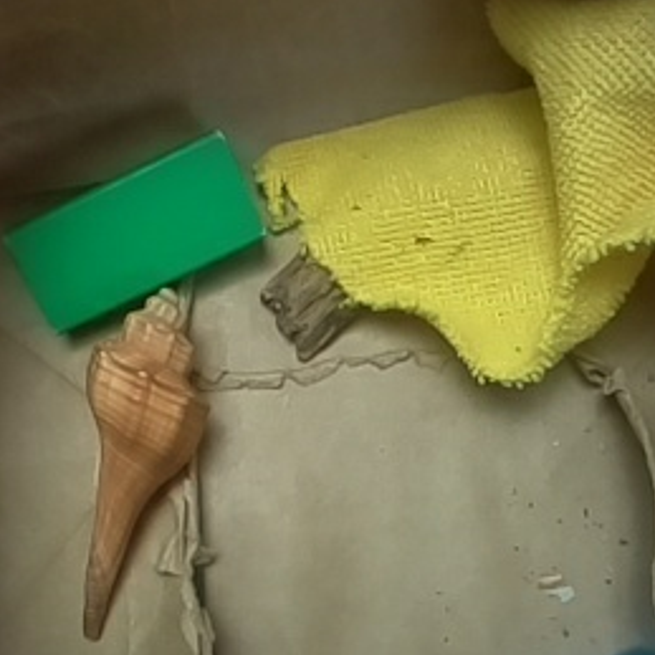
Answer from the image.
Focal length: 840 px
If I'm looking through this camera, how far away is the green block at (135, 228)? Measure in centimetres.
20.9 cm

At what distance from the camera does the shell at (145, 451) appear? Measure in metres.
0.195 m

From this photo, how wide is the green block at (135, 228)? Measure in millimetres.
29 mm

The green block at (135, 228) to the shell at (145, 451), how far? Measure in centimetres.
5.7 cm

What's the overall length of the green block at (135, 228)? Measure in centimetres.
6.2 cm

